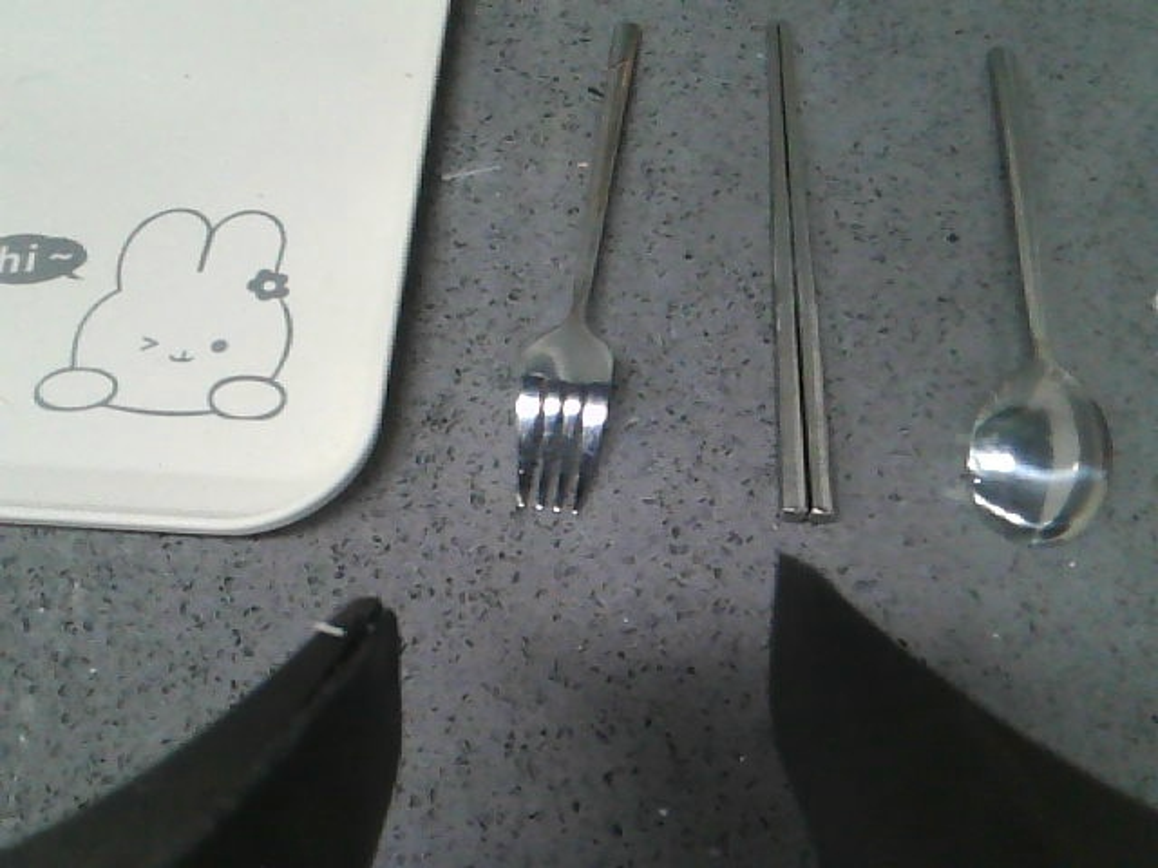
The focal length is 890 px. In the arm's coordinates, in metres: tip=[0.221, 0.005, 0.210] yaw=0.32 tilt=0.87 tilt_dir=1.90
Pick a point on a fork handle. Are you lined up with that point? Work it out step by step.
Fork handle: pixel (625, 40)
Going straight down, the gripper lands at: (601, 769)
Offset right in the image ≈ 0.016 m
Offset up in the image ≈ 0.238 m
Image right, in the arm's axes = (cos(yaw), sin(yaw)) = (cos(0.32), sin(0.32)) = (0.949, 0.315)
Image up, in the arm's axes = (-sin(yaw), cos(yaw)) = (-0.315, 0.949)
Move = offset right × image right + offset up × image up = 0.016 × (0.949, 0.315) + 0.238 × (-0.315, 0.949) = (-0.060, 0.231) m
Target = tip + move = (0.221, 0.005) + (-0.060, 0.231) = (0.161, 0.236) m
Length of the move = √((-0.060)² + 0.231²) = 0.239 m
Lined up (within 0.02 m)? 0.239 ≥ 0.02, so no
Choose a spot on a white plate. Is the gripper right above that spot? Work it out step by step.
White plate: pixel (210, 158)
Going straight down, the gripper lands at: (601, 769)
Offset right in the image ≈ -0.119 m
Offset up in the image ≈ 0.183 m
Image right, in the arm's axes = (cos(yaw), sin(yaw)) = (cos(0.32), sin(0.32)) = (0.949, 0.315)
Image up, in the arm's axes = (-sin(yaw), cos(yaw)) = (-0.315, 0.949)
Move = offset right × image right + offset up × image up = -0.119 × (0.949, 0.315) + 0.183 × (-0.315, 0.949) = (-0.171, 0.136) m
Target = tip + move = (0.221, 0.005) + (-0.171, 0.136) = (0.050, 0.141) m
Length of the move = √((-0.171)² + 0.136²) = 0.218 m
Lined up (within 0.02 m)? 0.218 ≥ 0.02, so no
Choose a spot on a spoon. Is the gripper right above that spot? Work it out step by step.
Spoon: pixel (1039, 443)
Going straight down, the gripper lands at: (601, 769)
Offset right in the image ≈ 0.122 m
Offset up in the image ≈ 0.081 m
Image right, in the arm's axes = (cos(yaw), sin(yaw)) = (cos(0.32), sin(0.32)) = (0.949, 0.315)
Image up, in the arm's axes = (-sin(yaw), cos(yaw)) = (-0.315, 0.949)
Move = offset right × image right + offset up × image up = 0.122 × (0.949, 0.315) + 0.081 × (-0.315, 0.949) = (0.090, 0.115) m
Target = tip + move = (0.221, 0.005) + (0.090, 0.115) = (0.311, 0.120) m
Length of the move = √(0.090² + 0.115²) = 0.146 m
Lined up (within 0.02 m)? 0.146 ≥ 0.02, so no
